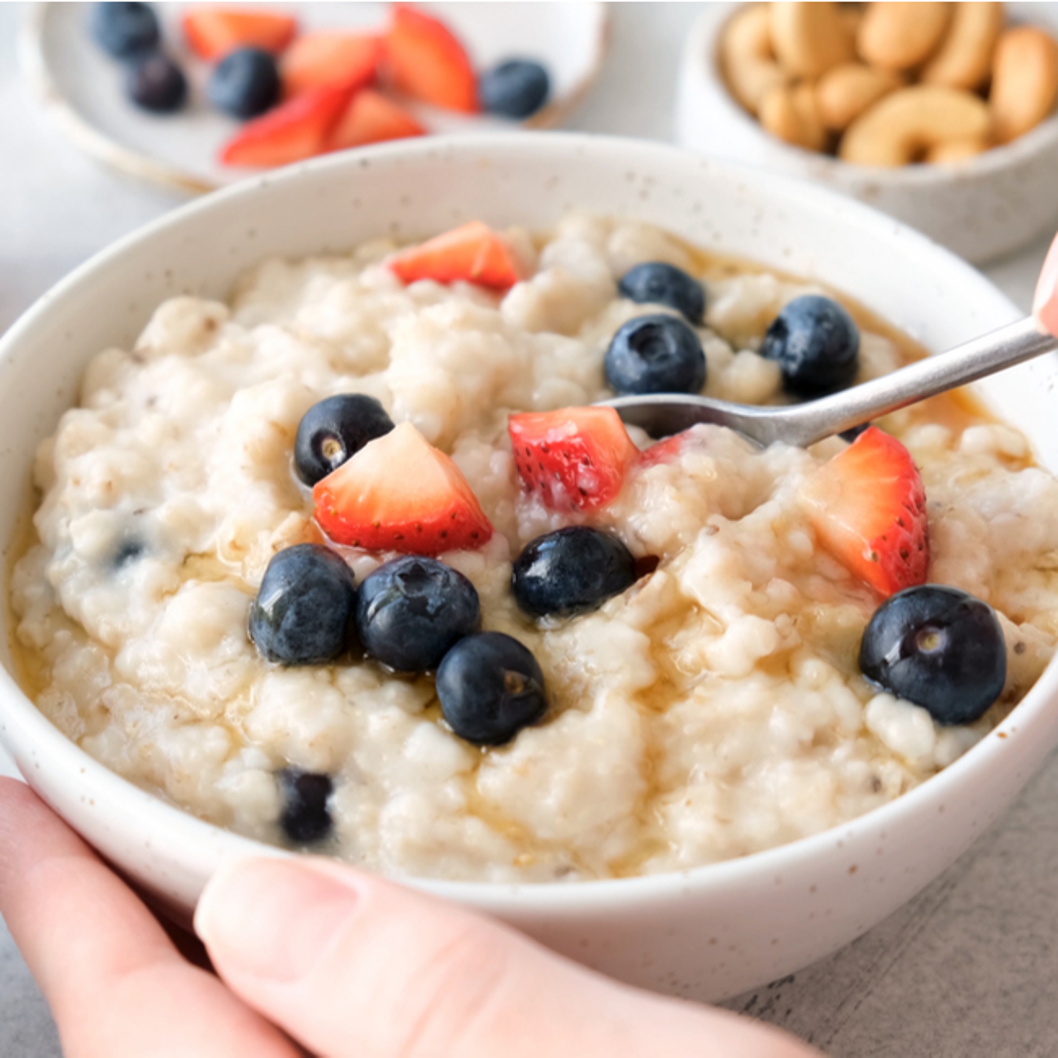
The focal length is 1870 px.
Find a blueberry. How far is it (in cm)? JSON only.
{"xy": [936, 651], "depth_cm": 19.6}
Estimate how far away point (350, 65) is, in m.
0.375
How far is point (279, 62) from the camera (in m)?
0.383
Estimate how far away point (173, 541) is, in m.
0.220
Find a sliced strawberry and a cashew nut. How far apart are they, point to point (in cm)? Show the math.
Sliced strawberry: at (401, 498), depth ~ 21.1 cm
Cashew nut: at (913, 126), depth ~ 33.4 cm
Offset in the image plane ~ 10.8 cm
Depth offset = 33.4 - 21.1 = 12.3 cm
Total distance = sqrt(offset in the image plane**2 + depth offset**2) = sqrt(10.8**2 + 12.3**2) = 16.4 cm
